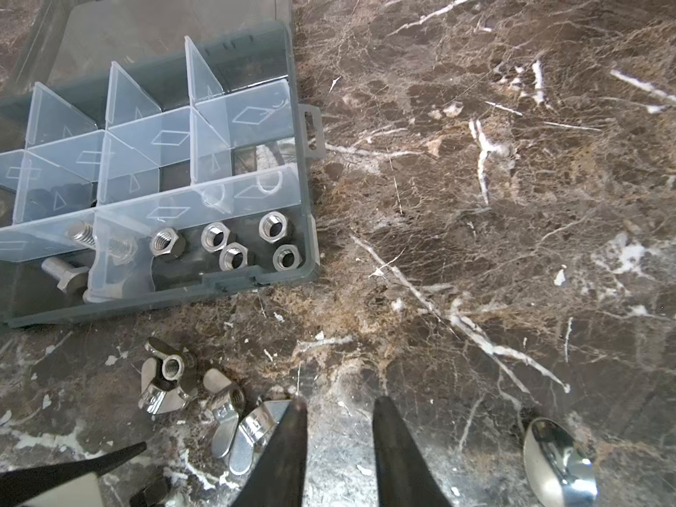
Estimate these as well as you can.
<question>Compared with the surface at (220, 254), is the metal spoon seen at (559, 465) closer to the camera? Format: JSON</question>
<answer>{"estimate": true}</answer>
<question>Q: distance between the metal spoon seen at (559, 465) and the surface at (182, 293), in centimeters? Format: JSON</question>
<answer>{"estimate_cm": 24.6}</answer>
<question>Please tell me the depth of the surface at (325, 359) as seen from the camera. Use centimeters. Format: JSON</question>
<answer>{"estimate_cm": 21.0}</answer>
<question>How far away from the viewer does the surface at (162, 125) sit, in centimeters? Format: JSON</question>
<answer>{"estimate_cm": 22.1}</answer>
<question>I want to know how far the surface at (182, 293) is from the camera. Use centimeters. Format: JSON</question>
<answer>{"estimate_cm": 18.7}</answer>
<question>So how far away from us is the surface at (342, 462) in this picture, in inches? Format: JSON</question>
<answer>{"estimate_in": 7.6}</answer>
